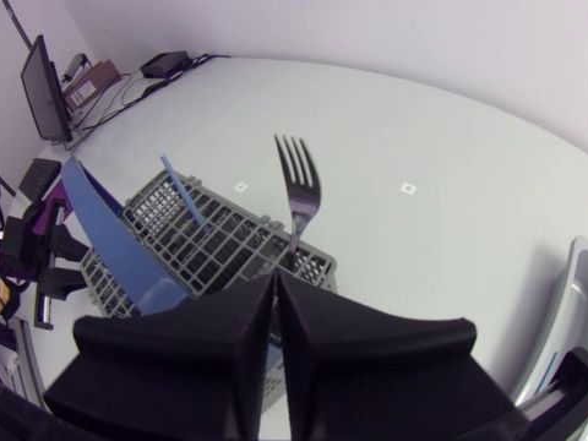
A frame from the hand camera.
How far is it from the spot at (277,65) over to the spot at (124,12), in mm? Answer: ~1027 mm
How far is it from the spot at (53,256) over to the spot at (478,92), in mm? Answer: ~704 mm
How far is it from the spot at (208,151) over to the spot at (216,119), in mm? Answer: ~105 mm
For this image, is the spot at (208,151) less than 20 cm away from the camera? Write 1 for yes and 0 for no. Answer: 0
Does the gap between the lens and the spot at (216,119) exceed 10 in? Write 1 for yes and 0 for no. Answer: 1
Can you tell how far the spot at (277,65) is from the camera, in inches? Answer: ~24.7 in
